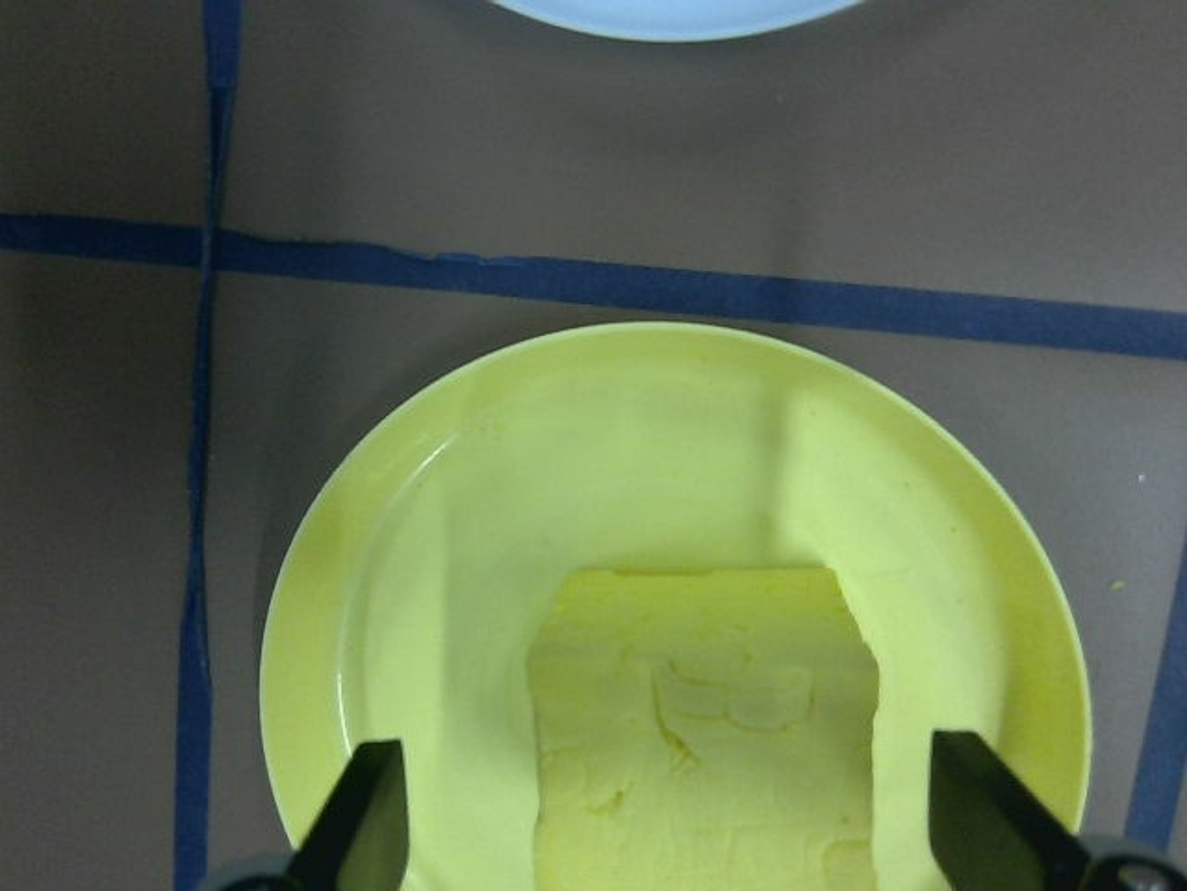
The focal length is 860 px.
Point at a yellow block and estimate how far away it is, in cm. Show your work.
Location: (703, 723)
Opposite edges: (536, 729), (872, 729)
Size in pixels = 872 − 536 = 336 px
Actual size ≈ 6.5 cm
Depth = focal length × actual size ÷ size in pixels = 860 × 6.5 ÷ 336 = 16.6 cm
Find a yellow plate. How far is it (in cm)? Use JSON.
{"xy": [408, 557], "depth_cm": 22.1}
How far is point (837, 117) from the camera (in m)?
0.198
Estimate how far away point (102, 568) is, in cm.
23.9
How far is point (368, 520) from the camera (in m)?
0.216
